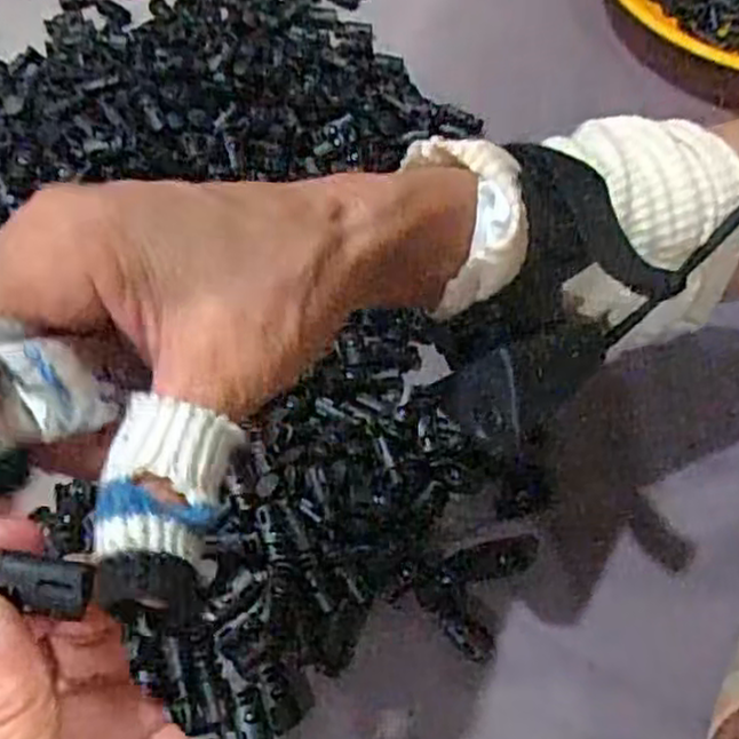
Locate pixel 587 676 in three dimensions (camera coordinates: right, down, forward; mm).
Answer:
(94, 134, 360)

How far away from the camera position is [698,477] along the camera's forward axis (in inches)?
16.20

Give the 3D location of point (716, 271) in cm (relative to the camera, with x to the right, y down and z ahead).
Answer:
(13.3, -3.7, 32.4)

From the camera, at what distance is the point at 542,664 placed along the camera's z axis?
363 millimetres

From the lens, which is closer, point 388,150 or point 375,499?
point 375,499

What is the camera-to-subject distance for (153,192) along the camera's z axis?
0.181m

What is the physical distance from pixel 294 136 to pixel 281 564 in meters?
0.261

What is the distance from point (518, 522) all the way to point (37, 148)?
0.314 meters

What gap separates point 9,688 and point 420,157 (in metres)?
0.178

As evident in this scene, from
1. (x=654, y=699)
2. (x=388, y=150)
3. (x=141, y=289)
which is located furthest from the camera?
(x=388, y=150)

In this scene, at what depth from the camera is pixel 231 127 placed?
0.492 metres

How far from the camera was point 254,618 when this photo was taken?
14.09 inches

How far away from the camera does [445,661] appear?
0.360 metres

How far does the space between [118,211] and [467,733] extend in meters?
0.271

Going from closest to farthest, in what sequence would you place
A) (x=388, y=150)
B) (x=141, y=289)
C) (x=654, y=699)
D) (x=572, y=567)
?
(x=141, y=289) < (x=654, y=699) < (x=572, y=567) < (x=388, y=150)

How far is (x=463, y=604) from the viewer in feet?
1.226

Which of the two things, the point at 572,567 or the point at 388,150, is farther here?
the point at 388,150

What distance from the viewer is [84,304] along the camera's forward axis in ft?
0.554

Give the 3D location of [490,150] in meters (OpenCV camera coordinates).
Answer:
(0.035, -0.065, 0.249)

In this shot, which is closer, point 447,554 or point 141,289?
point 141,289

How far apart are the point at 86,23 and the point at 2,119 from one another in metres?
0.172

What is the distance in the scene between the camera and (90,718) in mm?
186
